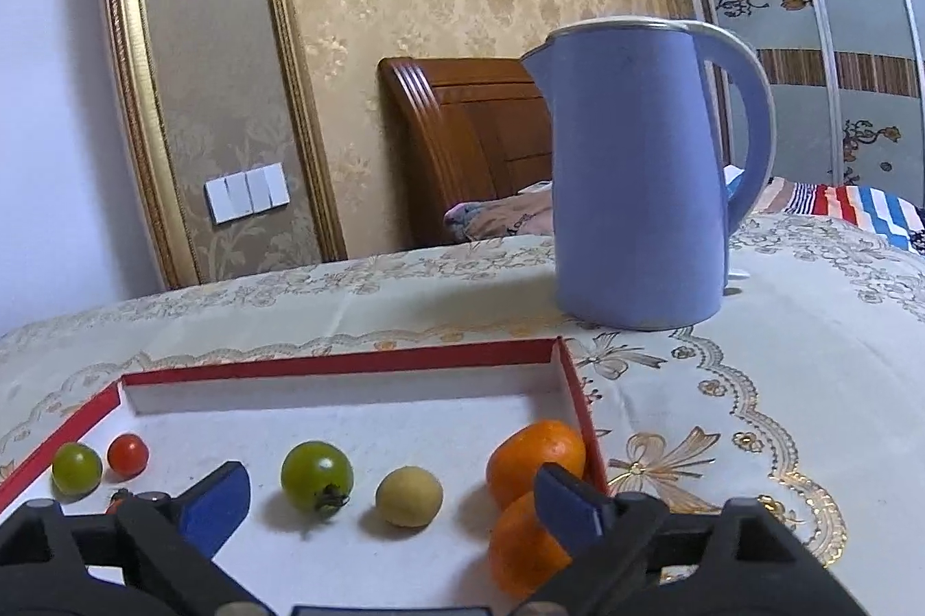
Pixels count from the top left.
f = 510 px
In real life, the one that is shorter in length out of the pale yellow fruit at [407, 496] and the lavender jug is the pale yellow fruit.
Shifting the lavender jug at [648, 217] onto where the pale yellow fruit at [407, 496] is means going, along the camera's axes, 17.5 cm to the left, 15.4 cm down and 11.5 cm back.
